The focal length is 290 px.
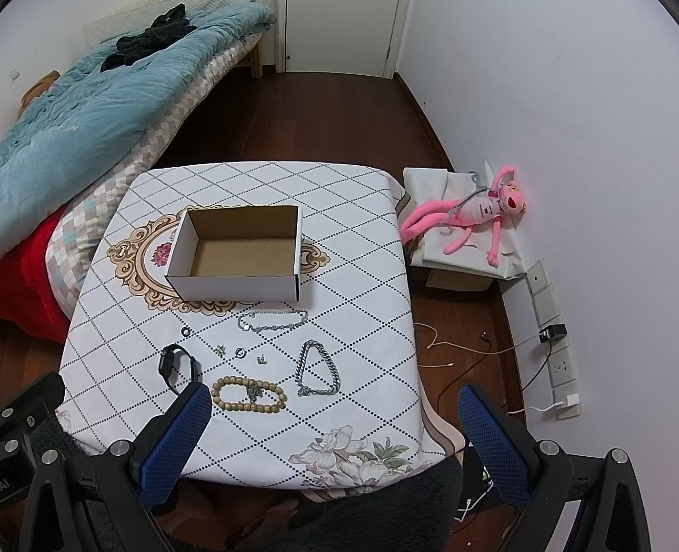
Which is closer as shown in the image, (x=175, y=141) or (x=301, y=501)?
(x=301, y=501)

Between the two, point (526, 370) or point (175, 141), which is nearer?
point (526, 370)

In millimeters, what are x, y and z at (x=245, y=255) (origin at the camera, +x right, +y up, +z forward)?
(-145, 33, 441)

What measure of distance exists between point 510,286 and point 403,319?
2.071 feet

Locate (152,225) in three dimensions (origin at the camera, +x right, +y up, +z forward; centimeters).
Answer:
(-34.5, 10.2, 46.1)

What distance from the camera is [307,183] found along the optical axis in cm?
54.3

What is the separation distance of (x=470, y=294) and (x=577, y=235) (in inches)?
18.66

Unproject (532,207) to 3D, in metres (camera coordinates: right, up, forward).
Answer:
(0.566, 0.212, 0.714)

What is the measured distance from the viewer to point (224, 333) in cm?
37.4

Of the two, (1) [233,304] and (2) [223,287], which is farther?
(1) [233,304]

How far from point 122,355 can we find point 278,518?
1.722 ft

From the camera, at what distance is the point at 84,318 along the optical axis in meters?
0.35

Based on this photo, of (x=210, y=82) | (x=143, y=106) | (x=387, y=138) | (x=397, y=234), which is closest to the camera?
(x=397, y=234)

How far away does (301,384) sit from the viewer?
0.35 m

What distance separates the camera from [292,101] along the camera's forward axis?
1610 millimetres

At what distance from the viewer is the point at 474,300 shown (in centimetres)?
95.6

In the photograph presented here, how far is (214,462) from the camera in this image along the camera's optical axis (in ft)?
0.93

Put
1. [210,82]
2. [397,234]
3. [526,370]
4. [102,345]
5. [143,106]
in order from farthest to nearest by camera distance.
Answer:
[210,82] → [526,370] → [143,106] → [397,234] → [102,345]

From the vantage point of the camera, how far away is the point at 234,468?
0.28 m

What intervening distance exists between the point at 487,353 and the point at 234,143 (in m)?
1.46

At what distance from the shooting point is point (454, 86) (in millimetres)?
1112

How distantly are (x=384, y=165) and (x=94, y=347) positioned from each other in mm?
1315

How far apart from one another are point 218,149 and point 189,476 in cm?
141.2
